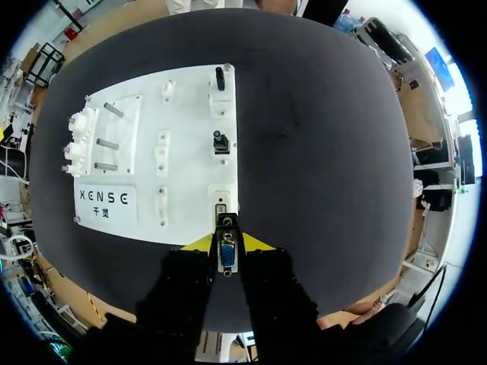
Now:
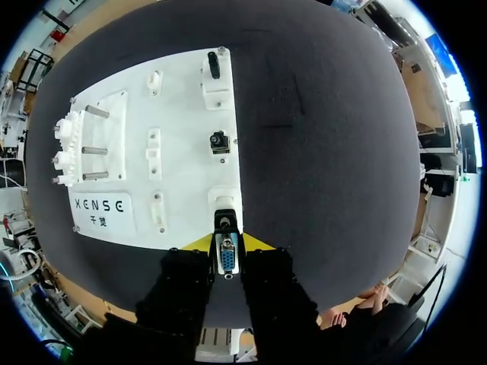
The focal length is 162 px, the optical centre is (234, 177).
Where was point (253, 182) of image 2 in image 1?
[249, 183]
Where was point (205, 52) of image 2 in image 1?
[213, 68]
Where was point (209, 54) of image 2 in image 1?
[217, 69]
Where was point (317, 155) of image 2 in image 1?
[309, 162]
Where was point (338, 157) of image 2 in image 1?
[329, 164]
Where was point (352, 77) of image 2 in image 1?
[345, 92]
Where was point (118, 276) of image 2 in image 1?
[112, 269]
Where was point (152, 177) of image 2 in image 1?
[159, 173]
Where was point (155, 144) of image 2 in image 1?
[164, 144]
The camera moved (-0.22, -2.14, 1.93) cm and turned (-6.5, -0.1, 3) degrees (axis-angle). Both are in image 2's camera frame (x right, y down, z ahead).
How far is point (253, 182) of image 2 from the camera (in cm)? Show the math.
Same point in image 1: (249, 183)
Lens distortion: small
With the camera's turn undone = (249, 183) rotated by (6.5, 0.1, -3) degrees = (249, 164)
Parallax in y = 164 - 182 = -18 px
Pixels from centre = 164 - 177 = -13 px
Depth = (focal length × move down - pixels from centre × move ahead) / parallax = (162 × (-2.14) - (-13) × 1.93) / (-18) = (-346.68 - (-25.09)) / (-18) = -321.59 / (-18) = 17.9 cm
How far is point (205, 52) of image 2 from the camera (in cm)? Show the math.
Same point in image 1: (213, 68)
Lens distortion: too large to triangulate
Depth ≈ 15.8 cm
